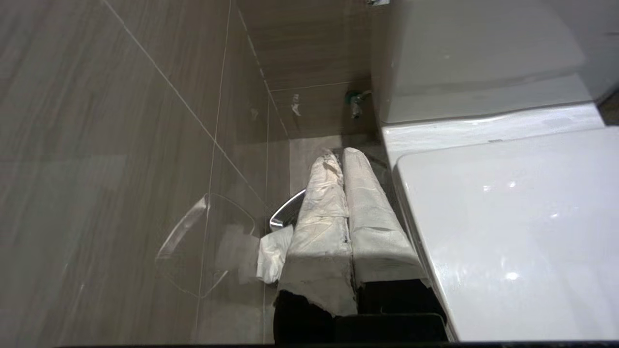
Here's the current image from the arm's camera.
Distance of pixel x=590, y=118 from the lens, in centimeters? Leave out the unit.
55.3
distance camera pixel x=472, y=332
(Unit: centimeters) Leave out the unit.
43.4
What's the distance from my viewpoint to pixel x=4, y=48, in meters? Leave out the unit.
0.183
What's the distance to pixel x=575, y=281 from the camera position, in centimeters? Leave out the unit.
44.4
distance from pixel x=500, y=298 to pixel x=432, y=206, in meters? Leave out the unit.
0.163
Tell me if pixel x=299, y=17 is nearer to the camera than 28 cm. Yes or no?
No
